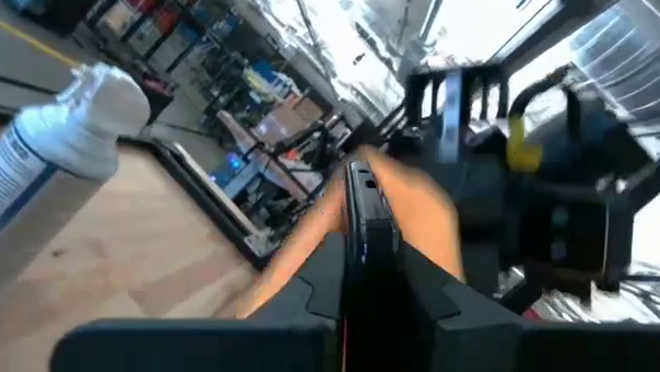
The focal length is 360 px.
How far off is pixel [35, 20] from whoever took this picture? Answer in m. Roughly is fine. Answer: Estimated at 3.08 m.
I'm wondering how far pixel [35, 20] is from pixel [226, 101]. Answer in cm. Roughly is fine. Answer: About 208 cm.
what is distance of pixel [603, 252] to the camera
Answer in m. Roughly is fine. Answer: Roughly 0.18 m.
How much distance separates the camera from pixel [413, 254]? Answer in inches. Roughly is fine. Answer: Close to 3 in.
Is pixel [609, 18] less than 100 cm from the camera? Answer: No
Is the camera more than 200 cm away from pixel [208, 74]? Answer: Yes
